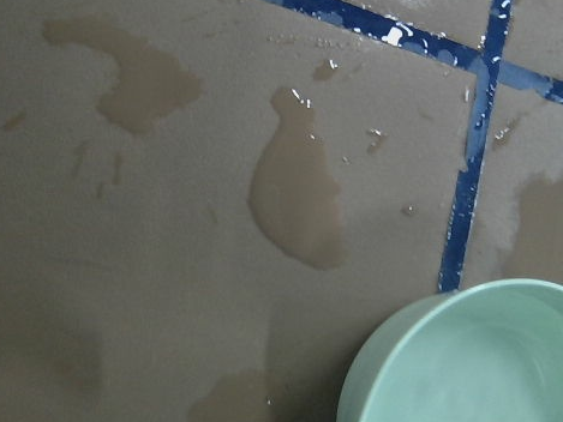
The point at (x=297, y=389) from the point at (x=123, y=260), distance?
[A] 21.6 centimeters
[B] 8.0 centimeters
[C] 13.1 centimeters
B
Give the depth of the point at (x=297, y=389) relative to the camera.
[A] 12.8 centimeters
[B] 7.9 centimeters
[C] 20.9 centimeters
C
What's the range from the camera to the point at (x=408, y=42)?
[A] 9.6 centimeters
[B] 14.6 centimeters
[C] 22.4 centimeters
C
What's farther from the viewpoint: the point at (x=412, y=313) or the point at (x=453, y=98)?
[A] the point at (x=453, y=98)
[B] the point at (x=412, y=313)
A
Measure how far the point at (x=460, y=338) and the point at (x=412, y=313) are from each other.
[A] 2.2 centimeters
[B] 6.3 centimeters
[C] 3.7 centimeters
C
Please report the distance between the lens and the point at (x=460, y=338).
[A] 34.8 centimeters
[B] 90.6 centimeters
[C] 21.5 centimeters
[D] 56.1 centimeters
C
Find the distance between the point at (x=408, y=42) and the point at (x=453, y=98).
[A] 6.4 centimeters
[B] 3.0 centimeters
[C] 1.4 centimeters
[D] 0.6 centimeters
B
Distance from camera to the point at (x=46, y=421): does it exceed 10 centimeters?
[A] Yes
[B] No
A
